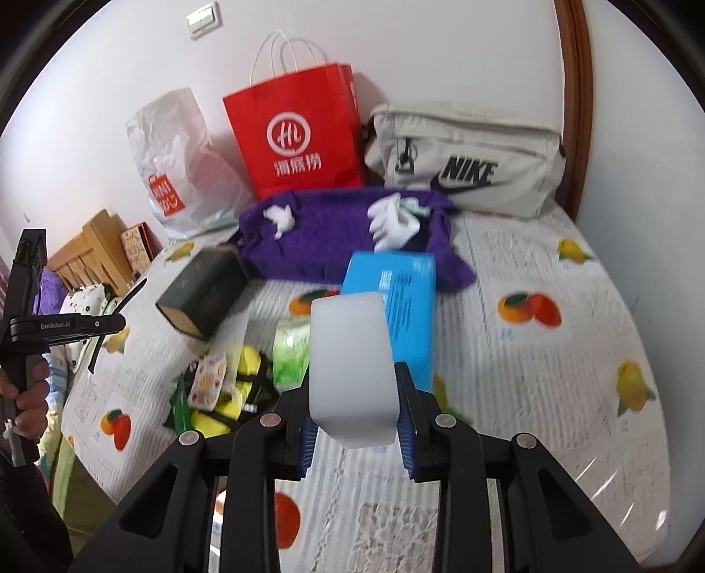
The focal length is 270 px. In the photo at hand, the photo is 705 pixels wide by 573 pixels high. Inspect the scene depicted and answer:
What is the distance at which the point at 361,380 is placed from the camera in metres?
0.084

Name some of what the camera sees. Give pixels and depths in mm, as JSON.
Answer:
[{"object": "blue tissue pack", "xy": [397, 309], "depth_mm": 222}, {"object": "white sponge block", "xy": [353, 366], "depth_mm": 87}, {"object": "grey Nike bag", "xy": [463, 163], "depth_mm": 369}, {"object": "purple cloth", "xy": [335, 238], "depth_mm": 410}, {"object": "green packet", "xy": [291, 353], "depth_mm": 254}]

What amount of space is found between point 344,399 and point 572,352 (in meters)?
0.269

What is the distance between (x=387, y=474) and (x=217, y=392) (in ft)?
0.555

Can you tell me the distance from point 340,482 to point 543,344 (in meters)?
0.236

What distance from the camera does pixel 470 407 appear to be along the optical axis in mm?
209

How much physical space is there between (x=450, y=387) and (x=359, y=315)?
0.549ft

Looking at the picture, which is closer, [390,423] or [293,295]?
[390,423]

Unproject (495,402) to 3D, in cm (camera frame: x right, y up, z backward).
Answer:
(12.2, -9.0, -20.6)

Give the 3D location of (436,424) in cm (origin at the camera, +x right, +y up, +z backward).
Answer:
(2.3, -3.7, -7.3)

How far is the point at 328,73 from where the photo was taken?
1.096ft

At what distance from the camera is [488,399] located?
0.210 meters

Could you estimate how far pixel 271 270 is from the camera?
35.9 centimetres

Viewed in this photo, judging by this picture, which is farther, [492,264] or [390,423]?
[492,264]

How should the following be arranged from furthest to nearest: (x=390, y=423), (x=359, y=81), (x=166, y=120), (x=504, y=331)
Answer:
(x=359, y=81), (x=166, y=120), (x=504, y=331), (x=390, y=423)

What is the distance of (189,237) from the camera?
0.528 meters

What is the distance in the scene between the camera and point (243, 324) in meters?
0.320

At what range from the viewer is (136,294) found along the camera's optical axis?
42.6 cm
